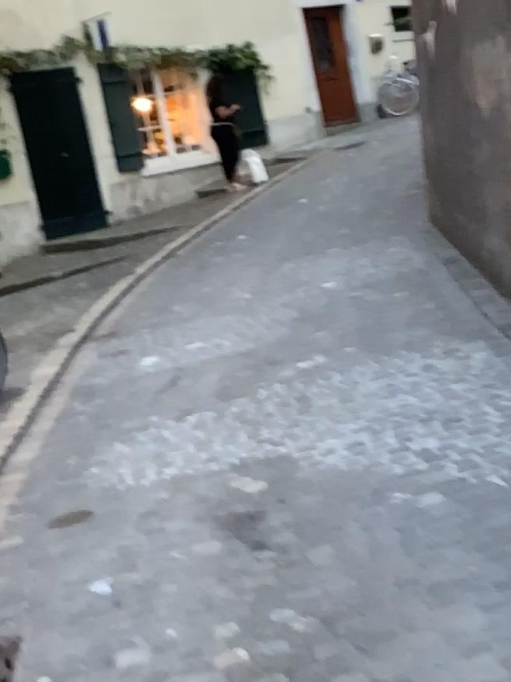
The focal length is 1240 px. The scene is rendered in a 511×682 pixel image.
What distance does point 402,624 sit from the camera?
3.34 m

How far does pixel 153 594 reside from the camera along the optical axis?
12.9 feet

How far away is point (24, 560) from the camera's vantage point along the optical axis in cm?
450

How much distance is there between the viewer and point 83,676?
3.47m
